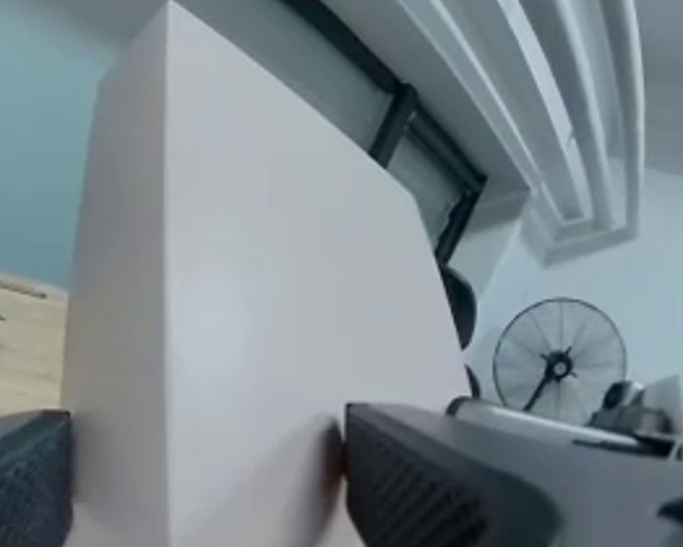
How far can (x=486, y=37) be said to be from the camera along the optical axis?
131.7 centimetres

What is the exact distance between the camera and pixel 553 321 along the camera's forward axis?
2.46 meters

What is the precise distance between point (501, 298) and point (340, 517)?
247.1 cm

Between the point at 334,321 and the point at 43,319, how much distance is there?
2.196ft

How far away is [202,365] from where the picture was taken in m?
0.07

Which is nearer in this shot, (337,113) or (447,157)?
(337,113)

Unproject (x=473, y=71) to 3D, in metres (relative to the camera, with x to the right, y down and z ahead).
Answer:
(0.512, -0.702, 1.357)

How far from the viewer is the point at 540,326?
8.208 ft

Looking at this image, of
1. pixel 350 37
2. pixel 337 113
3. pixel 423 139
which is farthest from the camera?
pixel 423 139

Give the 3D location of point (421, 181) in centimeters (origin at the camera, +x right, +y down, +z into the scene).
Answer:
(39.0, -43.1, 191.4)

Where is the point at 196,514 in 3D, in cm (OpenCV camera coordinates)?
(-2.3, 4.5, 6.4)

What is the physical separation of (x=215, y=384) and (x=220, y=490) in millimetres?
21

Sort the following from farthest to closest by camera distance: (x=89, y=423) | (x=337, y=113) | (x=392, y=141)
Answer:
(x=392, y=141), (x=337, y=113), (x=89, y=423)

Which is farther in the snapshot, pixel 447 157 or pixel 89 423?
pixel 447 157

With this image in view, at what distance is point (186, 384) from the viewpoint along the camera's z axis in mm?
70

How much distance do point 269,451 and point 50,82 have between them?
42.13 inches

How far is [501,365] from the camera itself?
257.3cm

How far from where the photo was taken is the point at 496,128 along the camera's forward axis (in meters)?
1.61

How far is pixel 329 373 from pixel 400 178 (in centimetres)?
176.4

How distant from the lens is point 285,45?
1147mm

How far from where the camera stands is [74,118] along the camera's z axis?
31.44 inches

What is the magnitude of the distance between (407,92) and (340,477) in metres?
1.60
